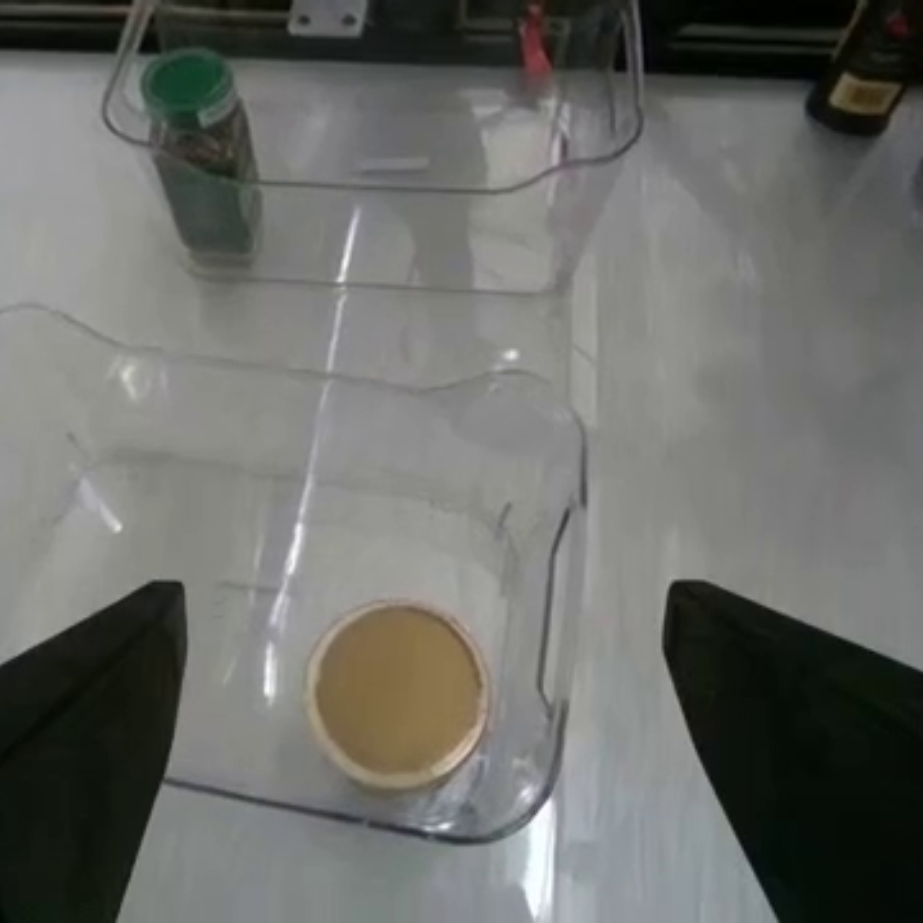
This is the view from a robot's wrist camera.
Distance of the tan-lidded spice jar from the gripper fingertips (cm)? Just the number. 15.8
